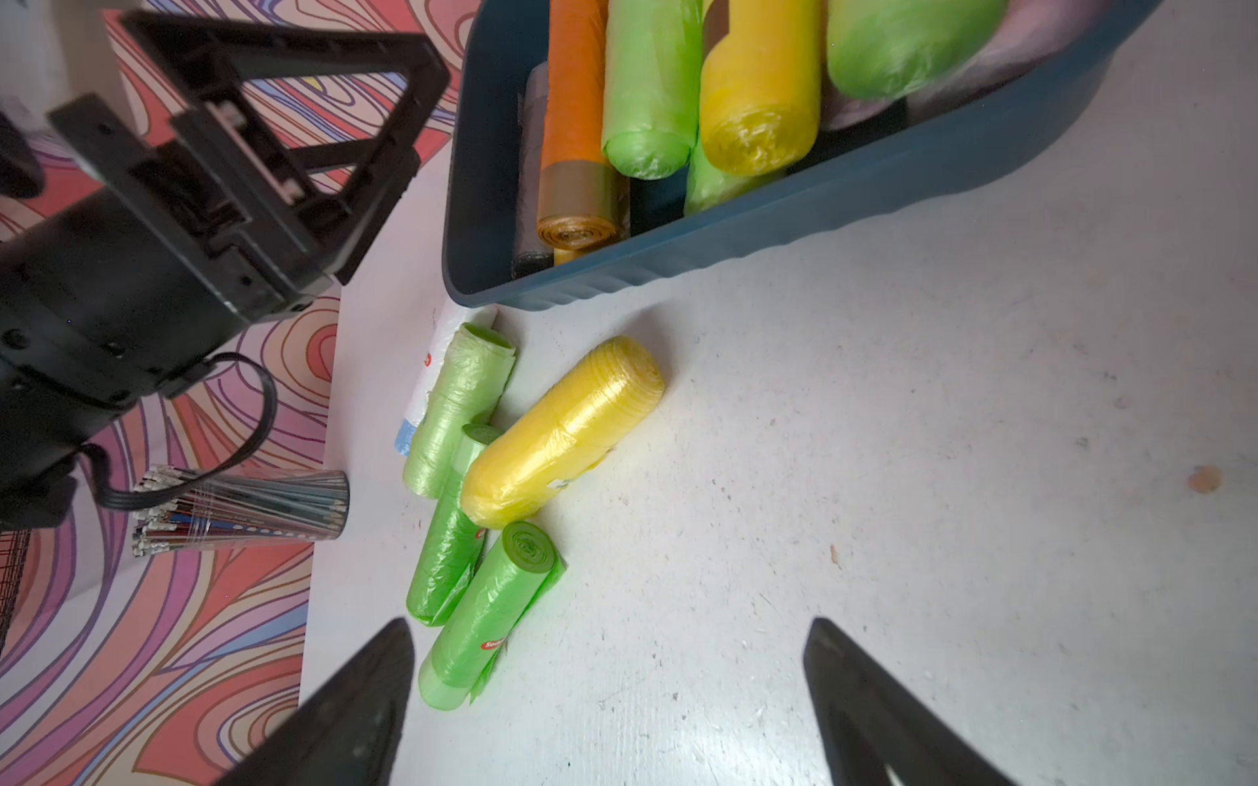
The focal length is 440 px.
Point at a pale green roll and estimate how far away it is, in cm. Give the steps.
Position in the image: (478, 364)
Edge pixels: (429, 401), (481, 422)
Size in the image = √((481 − 429)² + (422 − 401)²) = 56 px
Real size ≈ 4.5 cm
Depth = focal length × real size / size in the image = 440 × 4.5 / 56 = 35.4 cm
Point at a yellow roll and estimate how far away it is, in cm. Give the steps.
Position in the image: (609, 391)
Edge pixels: (533, 407), (589, 468)
Size in the image = √((589 − 533)² + (468 − 407)²) = 83 px
Real size ≈ 5.0 cm
Depth = focal length × real size / size in the image = 440 × 5.0 / 83 = 26.5 cm
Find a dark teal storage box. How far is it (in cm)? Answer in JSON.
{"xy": [867, 173], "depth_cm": 14.7}
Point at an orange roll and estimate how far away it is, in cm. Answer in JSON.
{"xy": [583, 203], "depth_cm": 24.1}
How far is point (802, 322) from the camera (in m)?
0.221
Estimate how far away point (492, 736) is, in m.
0.328
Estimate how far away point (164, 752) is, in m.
0.530
